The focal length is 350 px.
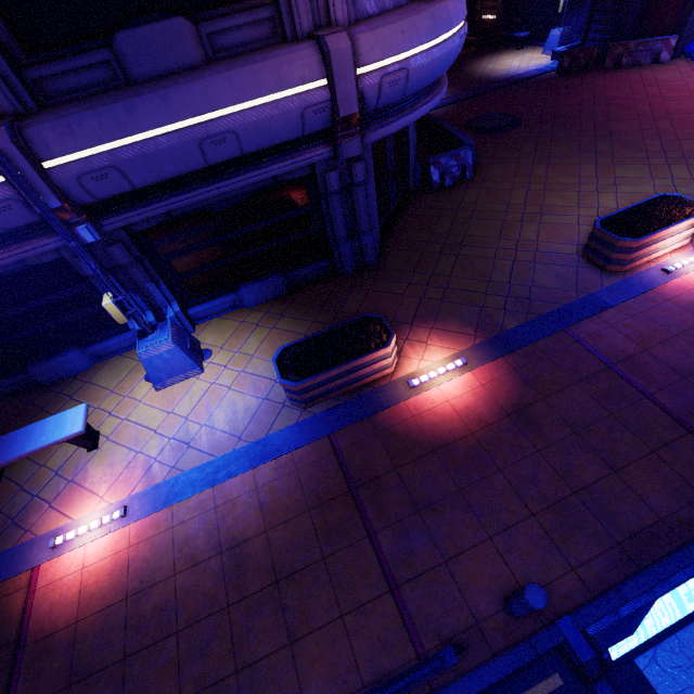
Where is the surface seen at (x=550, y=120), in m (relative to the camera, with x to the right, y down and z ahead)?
(7.80, -8.67, 13.31)

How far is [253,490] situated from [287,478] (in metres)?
0.59

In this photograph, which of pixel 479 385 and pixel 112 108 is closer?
pixel 112 108

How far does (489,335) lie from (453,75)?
772 inches

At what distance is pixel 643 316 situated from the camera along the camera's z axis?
672 cm

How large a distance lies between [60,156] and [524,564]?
8.36m

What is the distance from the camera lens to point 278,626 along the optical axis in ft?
14.7

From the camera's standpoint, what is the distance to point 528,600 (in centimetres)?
343

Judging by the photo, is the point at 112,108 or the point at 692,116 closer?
the point at 112,108

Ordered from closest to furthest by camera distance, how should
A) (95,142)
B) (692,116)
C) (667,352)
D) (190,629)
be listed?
(190,629) < (95,142) < (667,352) < (692,116)

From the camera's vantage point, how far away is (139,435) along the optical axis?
6777 millimetres

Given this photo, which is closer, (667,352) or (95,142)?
(95,142)

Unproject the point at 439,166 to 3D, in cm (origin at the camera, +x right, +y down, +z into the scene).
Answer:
(290, -564, 1084)

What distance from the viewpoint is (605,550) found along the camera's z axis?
4445mm

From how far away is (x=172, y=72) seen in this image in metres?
5.37

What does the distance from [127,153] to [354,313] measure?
4.95 metres

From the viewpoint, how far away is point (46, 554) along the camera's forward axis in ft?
18.1

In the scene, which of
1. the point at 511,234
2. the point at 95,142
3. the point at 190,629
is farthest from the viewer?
the point at 511,234

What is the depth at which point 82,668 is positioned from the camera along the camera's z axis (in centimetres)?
451

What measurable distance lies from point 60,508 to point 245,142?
275 inches

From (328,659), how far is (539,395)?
495 centimetres

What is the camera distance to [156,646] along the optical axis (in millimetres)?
4535

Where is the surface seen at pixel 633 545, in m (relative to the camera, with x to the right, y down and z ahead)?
(3.66, 2.54, 4.43)
